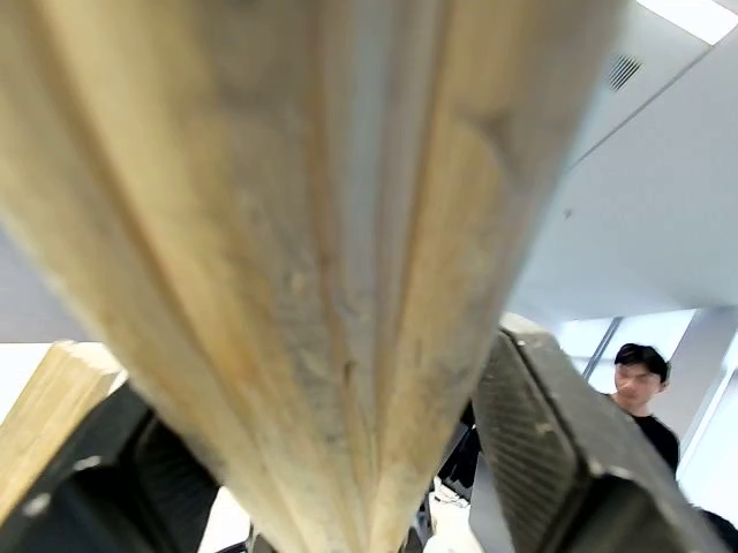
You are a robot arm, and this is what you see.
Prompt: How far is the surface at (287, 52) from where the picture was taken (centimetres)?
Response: Looking through the camera, the surface at (287, 52) is about 4.5cm away.

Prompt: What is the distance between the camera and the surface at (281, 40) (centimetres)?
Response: The surface at (281, 40) has a depth from the camera of 4.4cm.

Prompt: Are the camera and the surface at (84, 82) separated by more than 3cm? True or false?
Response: True

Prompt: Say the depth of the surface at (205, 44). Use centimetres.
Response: The estimated depth of the surface at (205, 44) from the camera is 4.4cm.

